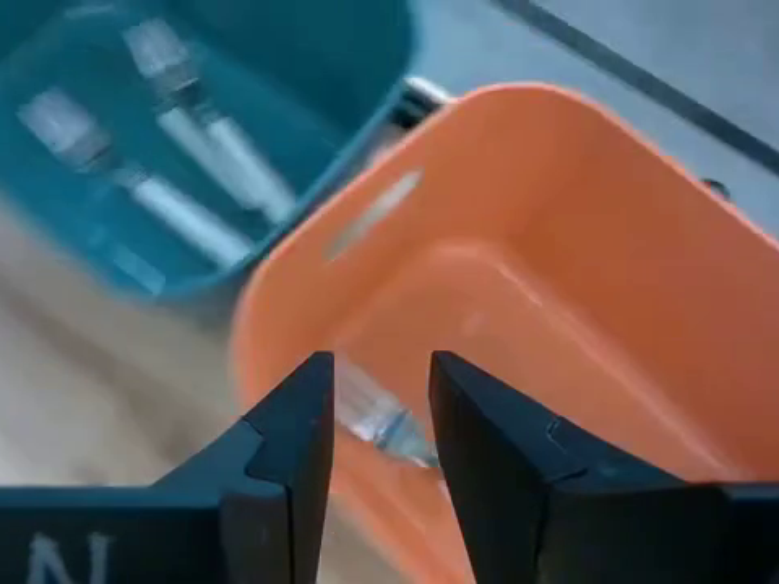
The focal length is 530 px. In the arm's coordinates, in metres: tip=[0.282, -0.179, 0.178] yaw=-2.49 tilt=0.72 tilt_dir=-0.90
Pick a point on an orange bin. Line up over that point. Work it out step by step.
Orange bin: at (529, 249)
Going straight down, the gripper lands at: (369, 449)
Error right in the picture ≈ 0.093 m
Error up in the picture ≈ 0.110 m
Picture right, in the arm's axes = (cos(yaw), sin(yaw)) = (cos(-2.49), sin(-2.49)) = (-0.795, -0.606)
Picture up, in the arm's axes = (-sin(yaw), cos(yaw)) = (0.606, -0.795)
Move = error right × picture right + error up × picture up = 0.093 × (-0.795, -0.606) + 0.110 × (0.606, -0.795) = (-0.007, -0.144) m
New position = tip + move = (0.282, -0.179) + (-0.007, -0.144) = (0.275, -0.323) m
Distance to move = √((-0.007)² + (-0.144)²) = 0.144 m
Lined up already (within 0.02 m)? 0.144 ≥ 0.02, so no
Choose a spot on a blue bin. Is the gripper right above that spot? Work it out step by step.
Blue bin: at (302, 59)
Going straight down, the gripper lands at: (369, 449)
Error right in the picture ≈ -0.040 m
Error up in the picture ≈ 0.220 m
Picture right, in the arm's axes = (cos(yaw), sin(yaw)) = (cos(-2.49), sin(-2.49)) = (-0.795, -0.606)
Picture up, in the arm's axes = (-sin(yaw), cos(yaw)) = (0.606, -0.795)
Move = error right × picture right + error up × picture up = -0.040 × (-0.795, -0.606) + 0.220 × (0.606, -0.795) = (0.165, -0.151) m
New position = tip + move = (0.282, -0.179) + (0.165, -0.151) = (0.447, -0.330) m
Distance to move = √(0.165² + (-0.151)²) = 0.224 m
Lined up (within 0.02 m)? 0.224 ≥ 0.02, so no
